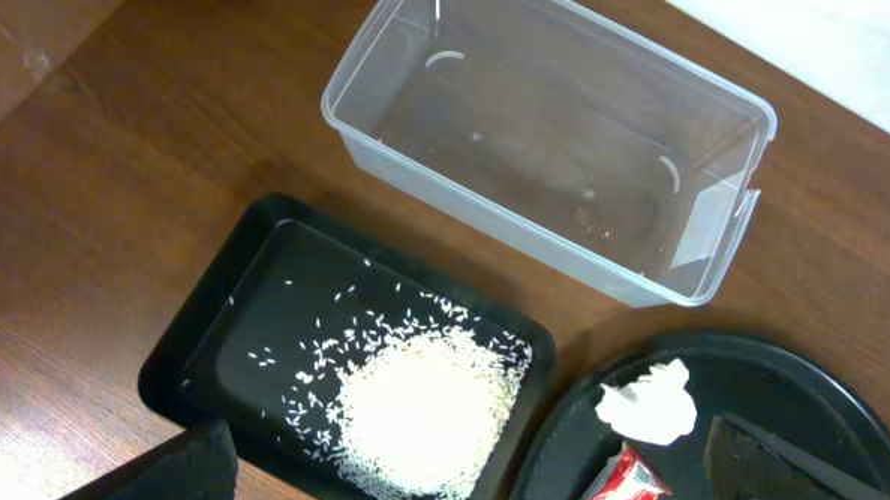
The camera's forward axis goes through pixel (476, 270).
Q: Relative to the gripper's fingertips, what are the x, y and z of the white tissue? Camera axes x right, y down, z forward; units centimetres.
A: (13.6, 7.6, 28.4)
